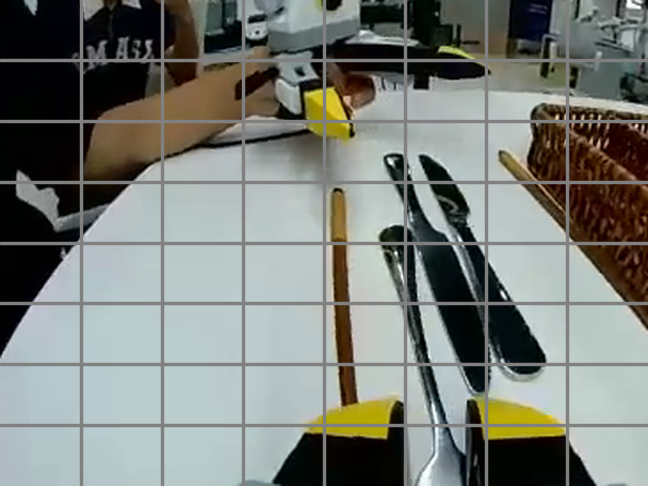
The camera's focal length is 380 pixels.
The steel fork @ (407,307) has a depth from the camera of 169mm.
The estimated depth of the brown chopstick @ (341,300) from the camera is 179mm.
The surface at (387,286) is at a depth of 184mm.
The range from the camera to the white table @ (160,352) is 161mm.
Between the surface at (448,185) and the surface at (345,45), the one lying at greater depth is the surface at (345,45).
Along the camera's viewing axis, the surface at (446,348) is 147mm out.
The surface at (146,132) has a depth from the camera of 377mm.
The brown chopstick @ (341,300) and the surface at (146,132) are 328mm apart.
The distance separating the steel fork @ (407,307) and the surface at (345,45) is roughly 255mm.
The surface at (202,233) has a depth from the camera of 246mm.
